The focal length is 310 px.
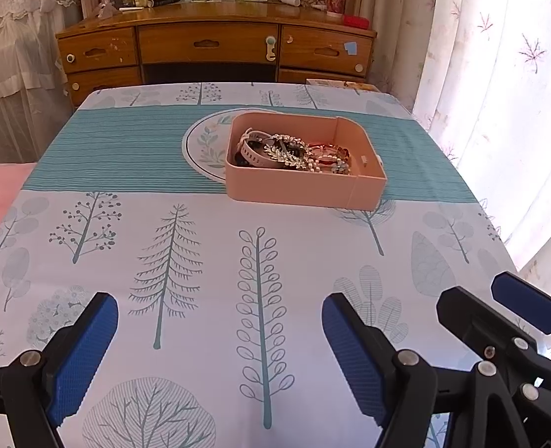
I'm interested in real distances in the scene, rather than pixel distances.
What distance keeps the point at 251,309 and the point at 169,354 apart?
78 mm

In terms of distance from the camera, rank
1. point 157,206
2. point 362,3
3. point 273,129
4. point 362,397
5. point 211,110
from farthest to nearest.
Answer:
1. point 362,3
2. point 211,110
3. point 273,129
4. point 157,206
5. point 362,397

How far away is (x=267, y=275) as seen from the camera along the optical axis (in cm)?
27.7

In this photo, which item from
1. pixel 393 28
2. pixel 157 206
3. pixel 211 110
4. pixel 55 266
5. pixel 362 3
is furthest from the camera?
pixel 362 3

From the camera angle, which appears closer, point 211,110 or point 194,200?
point 194,200

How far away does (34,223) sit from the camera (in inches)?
10.90

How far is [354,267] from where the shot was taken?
0.294m

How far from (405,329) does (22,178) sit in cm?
73.0

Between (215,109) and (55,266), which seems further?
(215,109)

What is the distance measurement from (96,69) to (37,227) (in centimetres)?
93.5

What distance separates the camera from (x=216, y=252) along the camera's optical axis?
0.942 ft

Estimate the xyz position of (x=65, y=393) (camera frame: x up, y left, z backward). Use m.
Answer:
(-0.048, 0.054, -0.059)

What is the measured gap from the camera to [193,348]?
221 mm

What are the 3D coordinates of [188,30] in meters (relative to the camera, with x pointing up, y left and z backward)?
(0.650, 0.268, -0.848)

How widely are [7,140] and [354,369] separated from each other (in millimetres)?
1538

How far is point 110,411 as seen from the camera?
173 mm

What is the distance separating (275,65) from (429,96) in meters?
0.535

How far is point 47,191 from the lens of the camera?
0.313m

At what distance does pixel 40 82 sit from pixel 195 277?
1.181m

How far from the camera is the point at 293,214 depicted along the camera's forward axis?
13.09 inches

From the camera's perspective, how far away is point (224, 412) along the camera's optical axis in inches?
7.50

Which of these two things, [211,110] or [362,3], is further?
[362,3]

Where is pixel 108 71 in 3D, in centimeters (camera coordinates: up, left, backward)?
(57.2, 60.0, -90.8)
